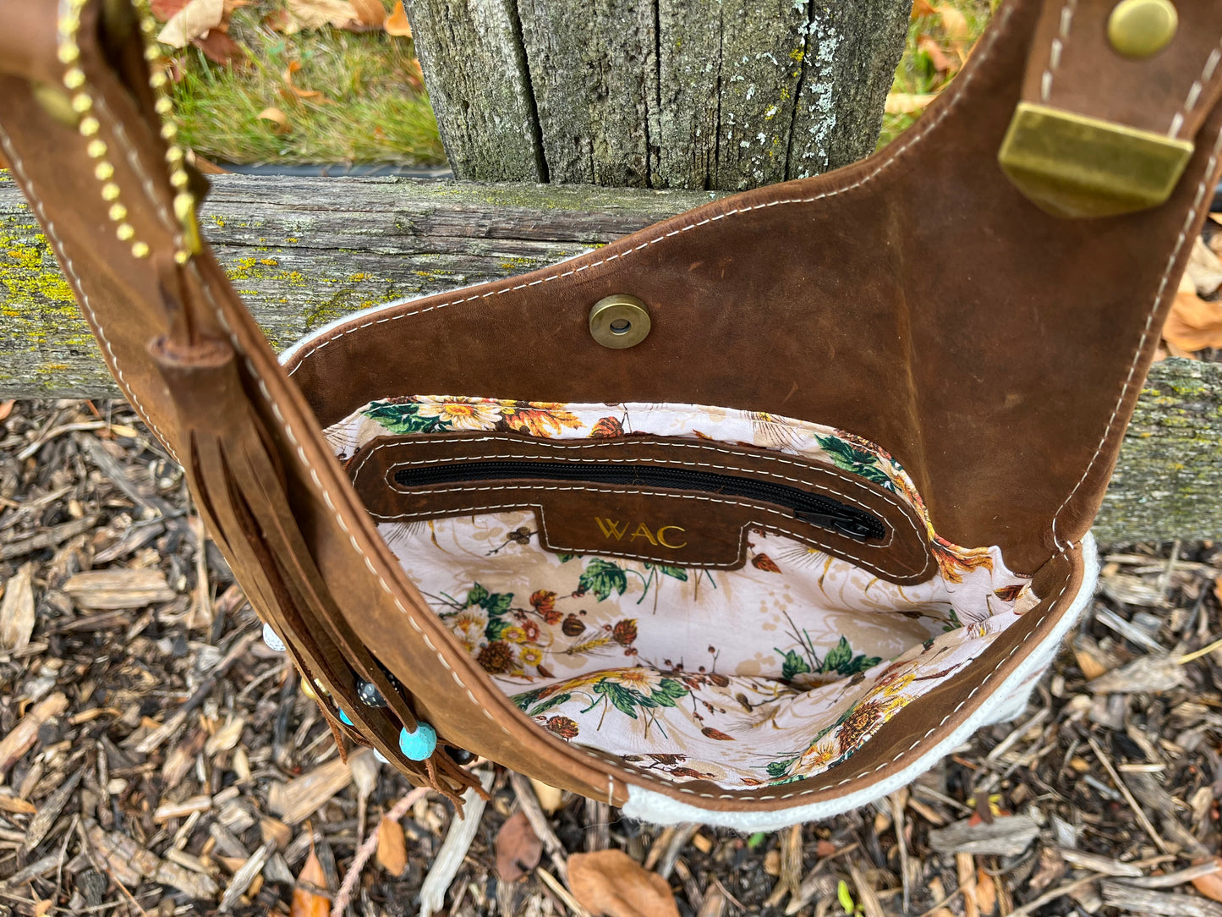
Which is nearer in depth, the leather fringe seen at <282, 553> or the leather label tag seen at <642, 496>?
the leather fringe
How long would the black zipper seen at <659, 480> be if I held it up to a ruler? A rough figure will do.
~18 cm
What's the distance to the black zipper seen at <659, 480> from the camera position? A rough figure will do.
~35 cm
If you measured the leather label tag seen at <642, 496> with a tape, what would you get along its longest side? A rough figure will do.
~21 cm
Between the black zipper seen at <659, 480> and the leather label tag seen at <642, 496>, how far is it? A rough figure will do.
~1 cm
